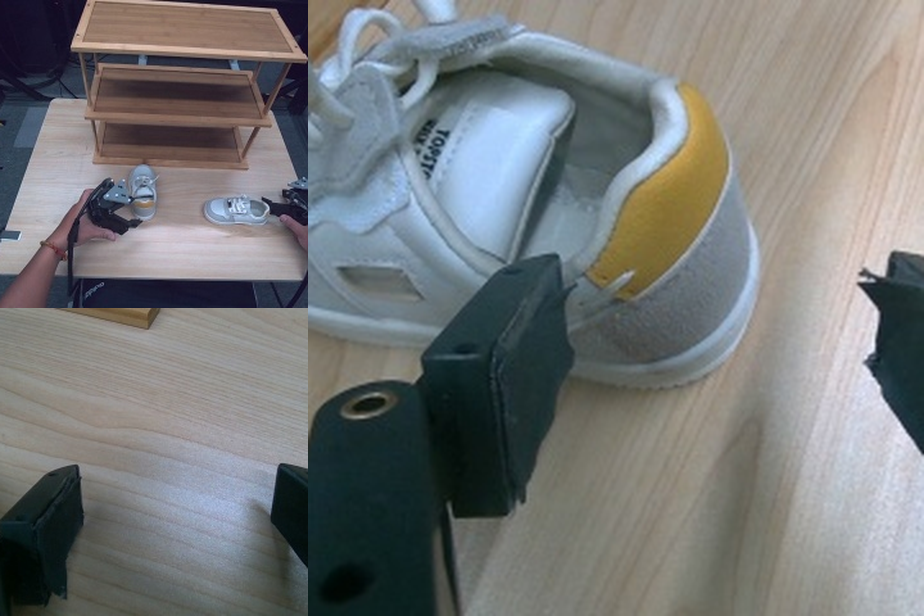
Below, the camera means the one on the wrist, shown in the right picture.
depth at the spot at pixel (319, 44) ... 0.22 meters
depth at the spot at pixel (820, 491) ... 0.14 meters
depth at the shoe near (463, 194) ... 0.12 meters
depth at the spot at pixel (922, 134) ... 0.17 meters
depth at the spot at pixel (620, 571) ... 0.14 meters
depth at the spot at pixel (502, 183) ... 0.12 meters
